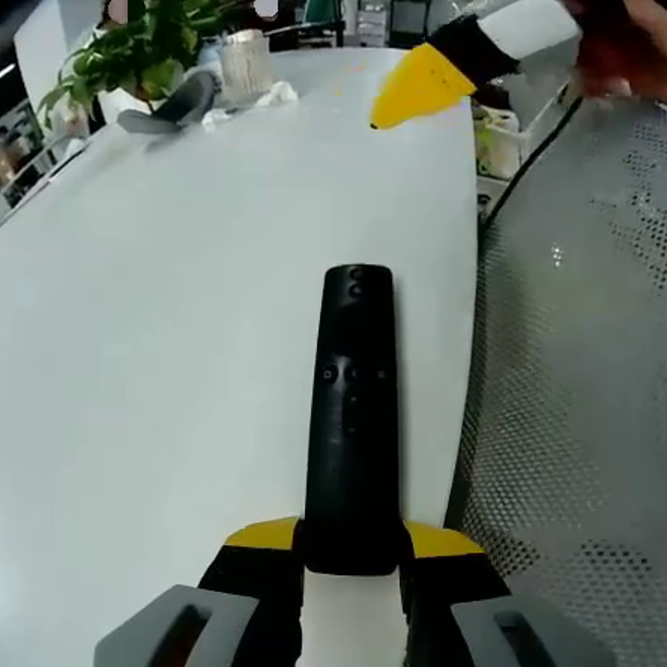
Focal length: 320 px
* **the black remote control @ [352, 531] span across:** 3 cm
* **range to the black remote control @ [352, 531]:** 10 cm
